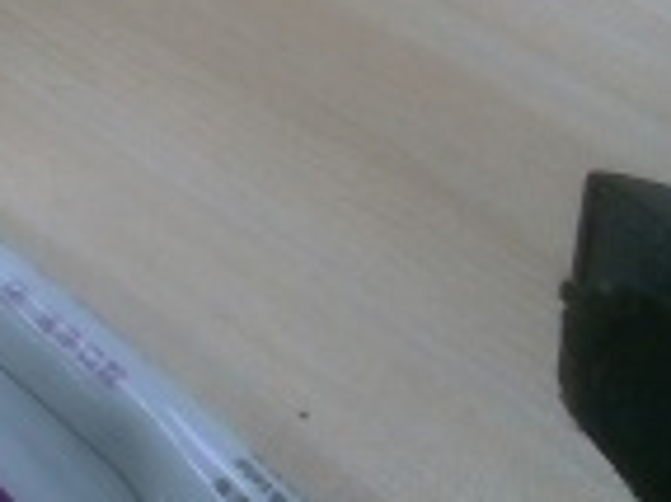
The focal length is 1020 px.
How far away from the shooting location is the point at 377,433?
154mm

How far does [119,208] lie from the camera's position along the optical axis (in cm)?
16.7

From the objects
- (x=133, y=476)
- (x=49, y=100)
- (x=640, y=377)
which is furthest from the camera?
(x=49, y=100)

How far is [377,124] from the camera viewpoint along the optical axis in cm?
18.0

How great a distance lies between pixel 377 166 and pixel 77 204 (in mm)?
51

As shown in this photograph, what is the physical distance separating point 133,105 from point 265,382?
5.6 centimetres

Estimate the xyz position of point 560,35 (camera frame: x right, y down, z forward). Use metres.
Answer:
(0.040, -0.040, 0.194)

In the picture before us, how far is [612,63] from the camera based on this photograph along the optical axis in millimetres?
191

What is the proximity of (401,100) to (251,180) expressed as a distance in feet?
0.10

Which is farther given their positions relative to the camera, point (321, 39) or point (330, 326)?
point (321, 39)

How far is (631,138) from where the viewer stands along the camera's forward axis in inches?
7.24

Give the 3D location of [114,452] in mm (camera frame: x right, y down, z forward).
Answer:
(-25, 23, 116)

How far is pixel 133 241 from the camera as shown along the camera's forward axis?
0.16 metres

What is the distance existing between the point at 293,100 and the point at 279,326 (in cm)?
4.3

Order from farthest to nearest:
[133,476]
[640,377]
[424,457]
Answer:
1. [424,457]
2. [133,476]
3. [640,377]

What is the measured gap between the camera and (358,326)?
0.529 ft

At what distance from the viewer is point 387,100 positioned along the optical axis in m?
0.18

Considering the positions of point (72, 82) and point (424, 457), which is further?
point (72, 82)

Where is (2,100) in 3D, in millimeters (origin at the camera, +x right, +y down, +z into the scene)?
(-60, -27, 175)

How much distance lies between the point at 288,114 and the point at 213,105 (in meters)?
0.01

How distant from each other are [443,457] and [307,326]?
27 mm

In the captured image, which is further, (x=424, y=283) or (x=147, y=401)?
(x=424, y=283)

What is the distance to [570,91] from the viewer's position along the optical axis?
0.615ft
